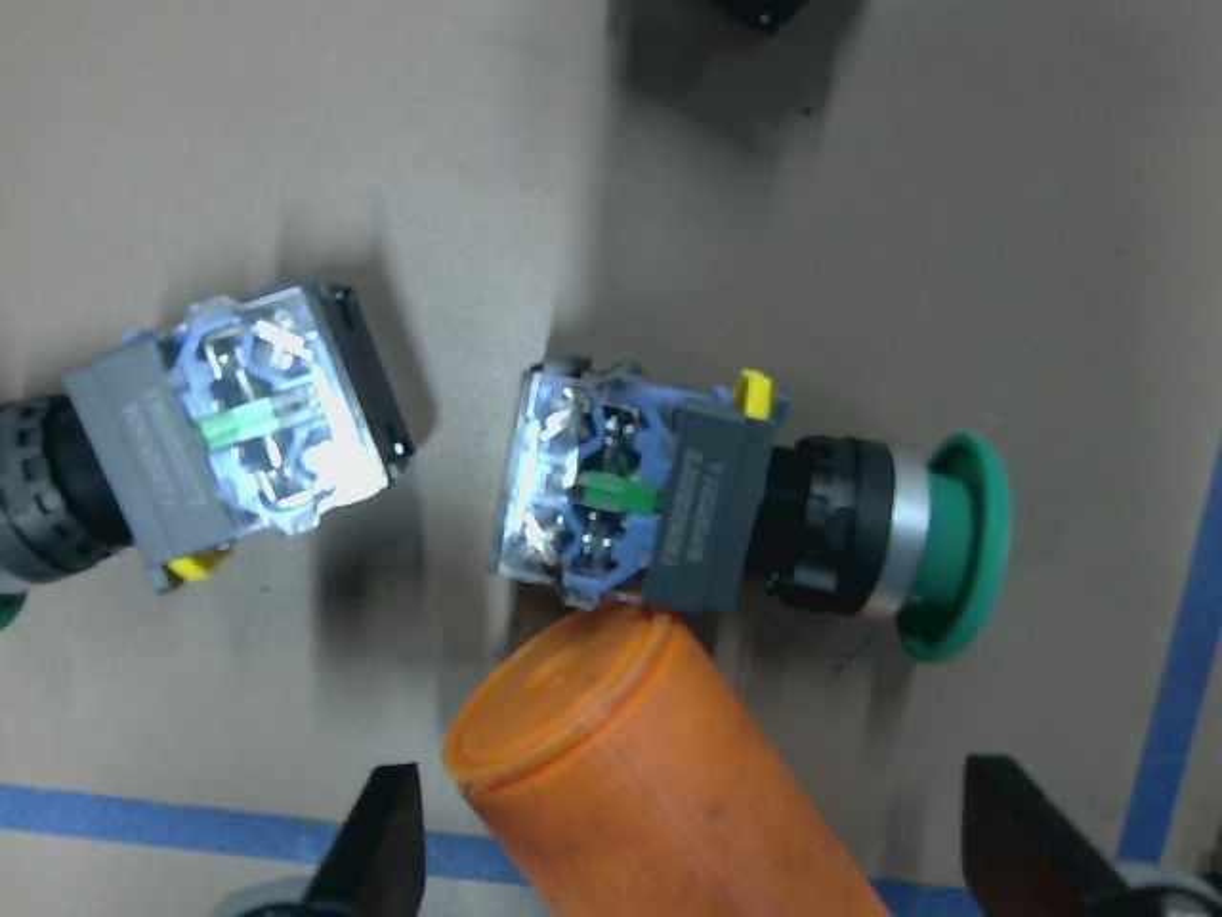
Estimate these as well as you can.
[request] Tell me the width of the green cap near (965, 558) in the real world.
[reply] 0.012 m
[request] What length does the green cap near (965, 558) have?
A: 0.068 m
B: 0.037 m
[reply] B
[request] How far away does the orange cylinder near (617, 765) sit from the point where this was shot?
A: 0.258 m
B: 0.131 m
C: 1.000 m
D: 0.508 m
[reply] B
